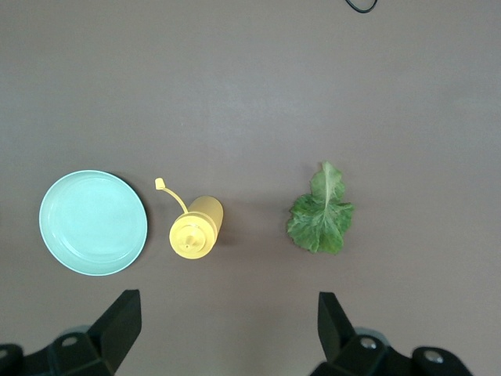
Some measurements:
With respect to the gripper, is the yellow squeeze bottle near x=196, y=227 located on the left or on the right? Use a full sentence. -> With respect to the fingers, the yellow squeeze bottle near x=196, y=227 is located on the left.
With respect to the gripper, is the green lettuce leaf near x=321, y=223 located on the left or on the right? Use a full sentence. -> With respect to the fingers, the green lettuce leaf near x=321, y=223 is located on the right.
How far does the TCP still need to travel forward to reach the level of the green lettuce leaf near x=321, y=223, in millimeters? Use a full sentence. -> In the pointing direction, the distance still to close between the jaws and the green lettuce leaf near x=321, y=223 is 387 mm.
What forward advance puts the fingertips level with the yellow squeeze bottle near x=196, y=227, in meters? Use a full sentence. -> Along the tool axis, the yellow squeeze bottle near x=196, y=227 sits beyond the tool tip by 0.232 m.
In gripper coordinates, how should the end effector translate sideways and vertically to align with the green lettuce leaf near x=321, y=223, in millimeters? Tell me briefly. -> It's 141 mm to the right and 48 mm down.
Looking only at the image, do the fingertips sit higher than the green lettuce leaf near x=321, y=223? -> No.
